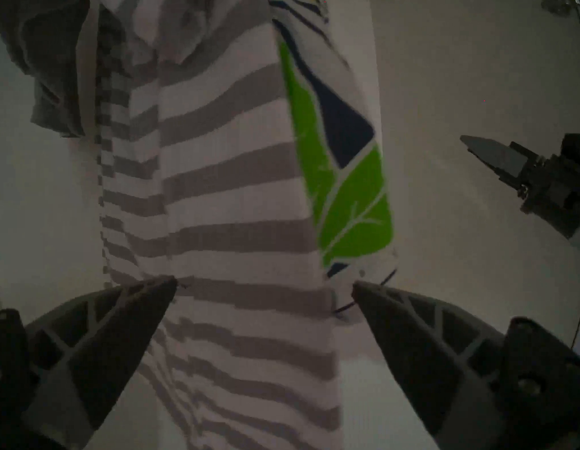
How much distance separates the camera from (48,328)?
0.060m

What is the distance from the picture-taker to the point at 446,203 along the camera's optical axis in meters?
0.650

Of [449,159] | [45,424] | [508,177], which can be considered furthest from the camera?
[449,159]

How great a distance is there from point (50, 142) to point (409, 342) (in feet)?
2.007

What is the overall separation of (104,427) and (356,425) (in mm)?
392

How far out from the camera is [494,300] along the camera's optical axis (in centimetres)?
57.3

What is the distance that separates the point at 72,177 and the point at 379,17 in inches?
33.36

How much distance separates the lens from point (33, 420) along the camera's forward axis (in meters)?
0.041

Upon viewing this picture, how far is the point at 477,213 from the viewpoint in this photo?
58.5cm

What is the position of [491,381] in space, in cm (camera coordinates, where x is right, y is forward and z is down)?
(4.6, 5.8, 3.6)

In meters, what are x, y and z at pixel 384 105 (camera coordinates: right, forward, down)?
(0.268, 0.752, -0.329)

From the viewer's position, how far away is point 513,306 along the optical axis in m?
0.535

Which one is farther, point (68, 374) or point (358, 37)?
point (358, 37)

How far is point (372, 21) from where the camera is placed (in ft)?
2.327

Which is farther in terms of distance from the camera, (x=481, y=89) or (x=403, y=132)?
(x=403, y=132)

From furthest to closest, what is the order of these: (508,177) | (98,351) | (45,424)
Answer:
(508,177) → (98,351) → (45,424)

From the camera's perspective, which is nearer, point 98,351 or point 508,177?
point 98,351

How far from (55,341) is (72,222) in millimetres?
543

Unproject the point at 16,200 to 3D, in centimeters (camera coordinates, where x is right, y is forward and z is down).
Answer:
(-50.4, 41.2, -3.8)

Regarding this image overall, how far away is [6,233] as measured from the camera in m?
0.411

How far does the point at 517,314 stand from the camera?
1.728 feet

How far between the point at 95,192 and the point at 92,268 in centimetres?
15.2

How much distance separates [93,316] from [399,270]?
0.853 metres
